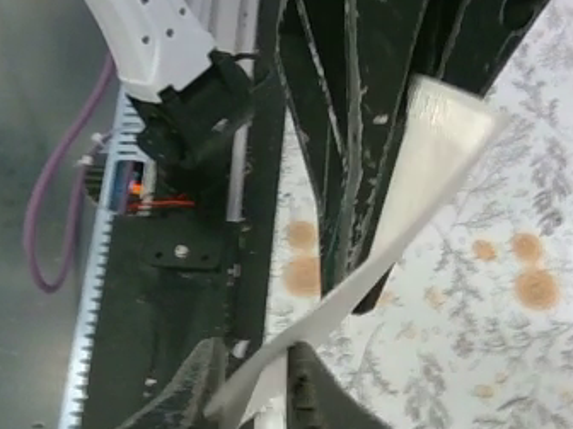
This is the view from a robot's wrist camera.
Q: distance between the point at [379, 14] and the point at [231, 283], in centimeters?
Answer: 46.1 centimeters
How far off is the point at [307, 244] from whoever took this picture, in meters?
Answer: 0.601 meters
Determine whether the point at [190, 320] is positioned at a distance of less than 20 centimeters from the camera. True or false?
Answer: false
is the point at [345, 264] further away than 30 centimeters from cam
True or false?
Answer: false
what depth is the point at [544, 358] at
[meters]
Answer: 0.556 meters
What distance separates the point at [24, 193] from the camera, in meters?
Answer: 0.616 meters
